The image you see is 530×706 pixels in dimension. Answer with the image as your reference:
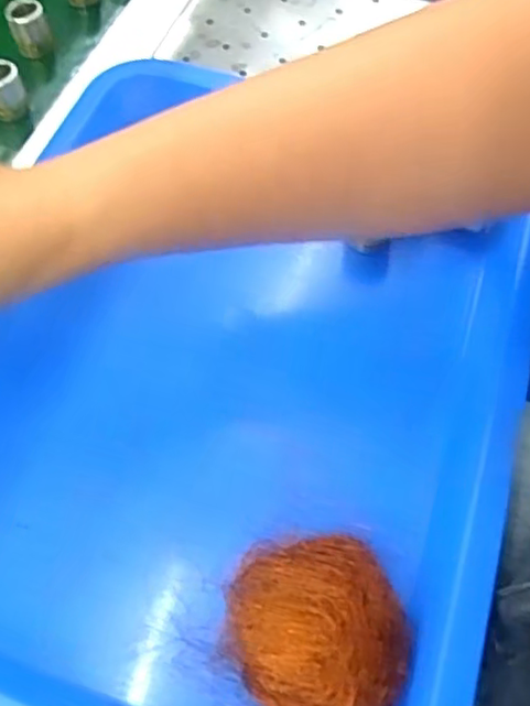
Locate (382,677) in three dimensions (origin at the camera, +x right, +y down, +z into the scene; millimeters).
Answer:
(40, 111, 251)

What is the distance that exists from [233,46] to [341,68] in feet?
0.738

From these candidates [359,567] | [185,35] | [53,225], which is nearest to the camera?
[53,225]

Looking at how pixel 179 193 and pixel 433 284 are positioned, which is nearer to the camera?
pixel 179 193

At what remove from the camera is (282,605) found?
250mm

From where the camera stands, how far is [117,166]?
0.236m

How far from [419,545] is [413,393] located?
7.3cm

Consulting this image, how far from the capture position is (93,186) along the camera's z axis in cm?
23.5

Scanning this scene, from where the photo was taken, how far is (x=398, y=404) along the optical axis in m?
0.351

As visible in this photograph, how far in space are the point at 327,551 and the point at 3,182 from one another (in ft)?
0.598

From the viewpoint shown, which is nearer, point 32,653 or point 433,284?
point 32,653

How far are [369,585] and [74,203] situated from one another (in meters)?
0.173

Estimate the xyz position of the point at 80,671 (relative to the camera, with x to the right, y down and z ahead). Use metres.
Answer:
(-0.072, 0.124, 0.277)

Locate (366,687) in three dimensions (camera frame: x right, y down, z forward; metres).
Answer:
(0.034, 0.112, 0.245)

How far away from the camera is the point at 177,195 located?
234 millimetres

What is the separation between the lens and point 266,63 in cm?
43.1

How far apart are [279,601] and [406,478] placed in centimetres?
10.9

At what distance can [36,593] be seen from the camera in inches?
11.56

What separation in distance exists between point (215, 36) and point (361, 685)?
0.380m

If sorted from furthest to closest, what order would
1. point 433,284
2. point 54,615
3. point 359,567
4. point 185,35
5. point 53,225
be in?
point 185,35 > point 433,284 > point 54,615 > point 359,567 > point 53,225

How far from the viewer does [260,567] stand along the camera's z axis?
0.262 metres

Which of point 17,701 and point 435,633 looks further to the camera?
point 435,633

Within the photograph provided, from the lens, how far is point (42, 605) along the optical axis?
0.958 ft
